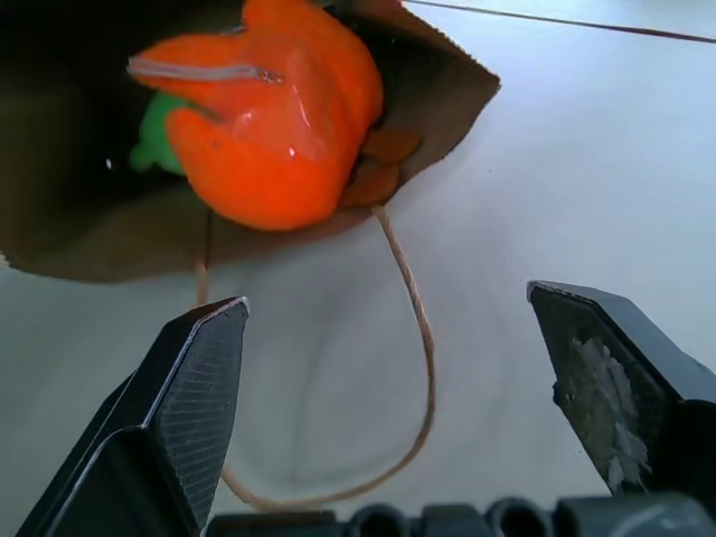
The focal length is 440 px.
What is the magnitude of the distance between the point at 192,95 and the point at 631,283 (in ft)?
0.558

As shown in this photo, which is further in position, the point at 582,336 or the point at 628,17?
the point at 628,17

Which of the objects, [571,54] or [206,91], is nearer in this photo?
[206,91]

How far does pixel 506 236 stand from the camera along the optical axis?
0.182m

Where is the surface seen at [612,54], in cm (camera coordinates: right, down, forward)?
(13.4, -11.2, 22.6)

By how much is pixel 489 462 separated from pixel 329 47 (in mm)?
155

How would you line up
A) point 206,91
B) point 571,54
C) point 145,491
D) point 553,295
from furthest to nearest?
point 571,54, point 206,91, point 553,295, point 145,491

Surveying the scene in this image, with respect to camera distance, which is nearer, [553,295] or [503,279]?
[553,295]

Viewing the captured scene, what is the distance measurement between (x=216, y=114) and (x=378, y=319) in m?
0.095

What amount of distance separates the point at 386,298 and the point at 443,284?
0.023m

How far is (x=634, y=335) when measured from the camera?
0.224 ft

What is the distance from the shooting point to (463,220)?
0.622 feet

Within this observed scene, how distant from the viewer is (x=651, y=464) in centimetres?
6.4

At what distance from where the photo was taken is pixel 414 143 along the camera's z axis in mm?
177

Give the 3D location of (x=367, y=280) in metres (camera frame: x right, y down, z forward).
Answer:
(0.006, 0.004, 0.184)

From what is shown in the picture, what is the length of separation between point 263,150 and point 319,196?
2.6 cm

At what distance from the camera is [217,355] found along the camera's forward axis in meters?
0.084

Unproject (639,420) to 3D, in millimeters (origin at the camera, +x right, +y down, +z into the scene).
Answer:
(43, 23, 65)

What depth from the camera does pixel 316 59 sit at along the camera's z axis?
0.527 feet

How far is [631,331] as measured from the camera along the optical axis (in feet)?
0.226

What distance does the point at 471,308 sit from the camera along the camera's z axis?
0.548ft

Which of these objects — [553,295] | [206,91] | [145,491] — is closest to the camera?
[145,491]
